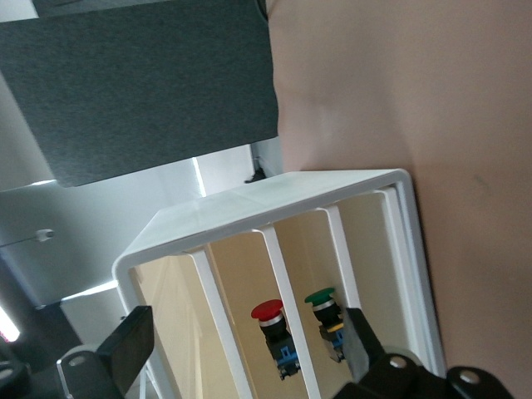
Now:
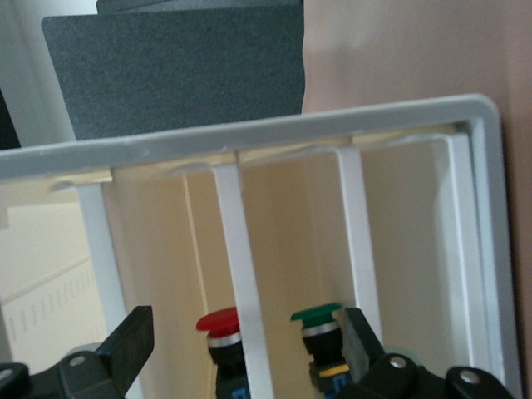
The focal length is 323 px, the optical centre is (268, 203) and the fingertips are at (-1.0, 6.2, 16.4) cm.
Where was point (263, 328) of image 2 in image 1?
[298, 311]
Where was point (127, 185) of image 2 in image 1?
[215, 243]
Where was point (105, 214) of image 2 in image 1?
[208, 265]
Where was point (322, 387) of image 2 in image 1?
[329, 338]
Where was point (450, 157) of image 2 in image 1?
[387, 203]
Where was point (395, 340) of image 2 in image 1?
[369, 312]
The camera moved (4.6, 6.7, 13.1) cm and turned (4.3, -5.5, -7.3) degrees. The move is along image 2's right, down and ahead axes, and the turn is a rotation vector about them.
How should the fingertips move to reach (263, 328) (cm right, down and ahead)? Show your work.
Match in image 1: (298, 311)
Lens distortion: small
Corrected for the turn = (298, 311) rotated by (-4.3, 5.5, 7.3) degrees = (315, 345)
Disparity in x = 315 - 263 = 52 px
Pixels from centre = 315 - 268 = 47 px
Depth = (focal length * move right - pixels from centre * move ahead) / disparity = (323 * 4.6 - 47 * 13.1) / 52 = (1485.8 - 615.7) / 52 = 870.1 / 52 = 16.7 cm
Right of the camera = (x - centre x) * depth / focal length = (263 - 268) * 16.7 / 323 = -0.3 cm
Down from the camera = (y - centre y) * depth / focal length = (328 - 203) * 16.7 / 323 = 6.5 cm
Offset = (right, down, depth) - fingertips = (-0.3, 6.5, 16.7) - (-1.0, 6.2, 16.4) = (0.7, 0.3, 0.3) cm
Between the fingers? yes
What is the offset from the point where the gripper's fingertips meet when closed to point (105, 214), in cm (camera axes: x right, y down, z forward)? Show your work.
Match in image 1: (208, 265)
Lens distortion: small
Corrected for the turn = (208, 265) rotated by (-4.3, 5.5, 7.3) degrees = (230, 283)
Disparity in x = 230 - 105 = 125 px
Pixels from centre = 230 - 268 = -38 px
Depth = (focal length * move right - pixels from centre * move ahead) / disparity = (323 * 4.6 - (-38) * 13.1) / 125 = (1485.8 - (-497.8)) / 125 = 1983.6 / 125 = 15.9 cm
Right of the camera = (x - centre x) * depth / focal length = (105 - 268) * 15.9 / 323 = -8.0 cm
Down from the camera = (y - centre y) * depth / focal length = (214 - 203) * 15.9 / 323 = 0.5 cm
Offset = (right, down, depth) - fingertips = (-8.0, 0.5, 15.9) - (-1.0, 6.2, 16.4) = (-7.0, -5.7, -0.5) cm
Between the fingers? no
